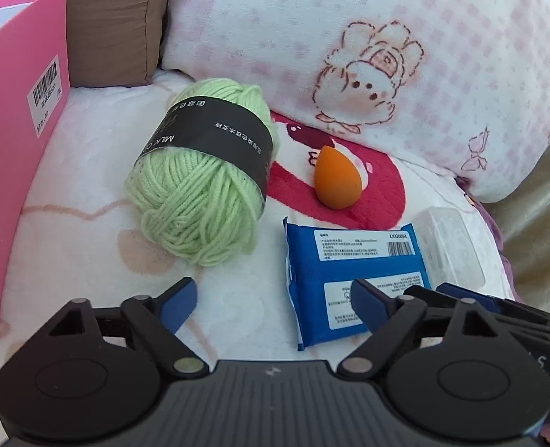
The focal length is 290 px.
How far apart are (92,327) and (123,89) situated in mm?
228

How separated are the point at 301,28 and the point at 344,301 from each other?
217 millimetres

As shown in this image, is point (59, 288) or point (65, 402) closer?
point (65, 402)

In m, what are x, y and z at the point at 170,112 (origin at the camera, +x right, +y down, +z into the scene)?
(-0.060, -0.064, 0.149)

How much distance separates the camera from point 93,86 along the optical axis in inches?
7.94

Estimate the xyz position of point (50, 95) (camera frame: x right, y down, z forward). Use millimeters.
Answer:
(-159, -89, 141)

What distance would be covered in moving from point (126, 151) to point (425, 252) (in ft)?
0.884

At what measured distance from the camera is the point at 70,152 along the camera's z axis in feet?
0.543

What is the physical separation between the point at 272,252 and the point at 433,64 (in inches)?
9.98

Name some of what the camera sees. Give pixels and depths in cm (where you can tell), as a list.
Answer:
- pink box (3, 139)
- green yarn ball (199, 174): 12.5 cm

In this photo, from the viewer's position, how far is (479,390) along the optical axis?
42 mm

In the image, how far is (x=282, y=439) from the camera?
3.9 centimetres

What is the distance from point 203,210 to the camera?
12.9 cm

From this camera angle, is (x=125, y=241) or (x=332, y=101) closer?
(x=125, y=241)

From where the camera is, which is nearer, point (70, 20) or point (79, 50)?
point (70, 20)

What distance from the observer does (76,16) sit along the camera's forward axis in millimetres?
135

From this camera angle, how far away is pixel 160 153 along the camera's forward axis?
128mm

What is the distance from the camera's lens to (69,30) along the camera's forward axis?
0.142 meters
